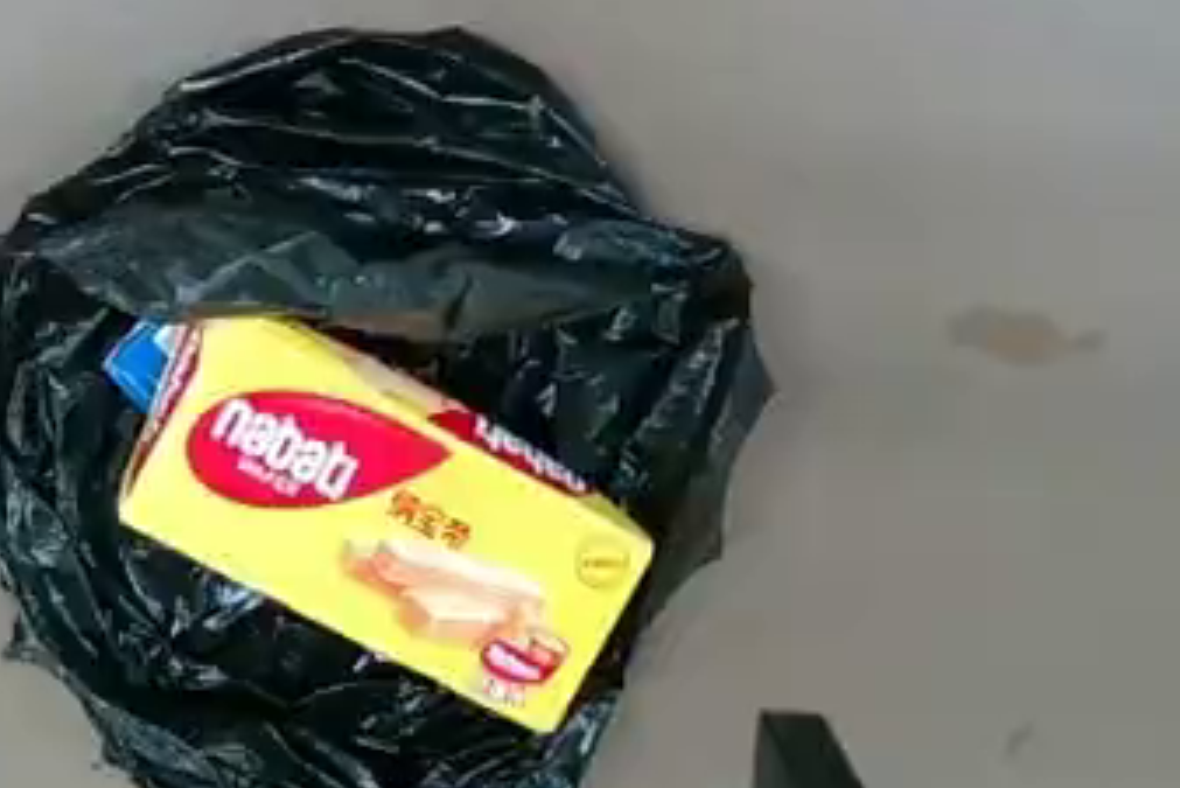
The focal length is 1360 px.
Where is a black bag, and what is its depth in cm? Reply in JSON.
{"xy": [407, 194], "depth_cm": 56.7}
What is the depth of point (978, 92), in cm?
60.2
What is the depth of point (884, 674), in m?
0.66
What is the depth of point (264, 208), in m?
0.48
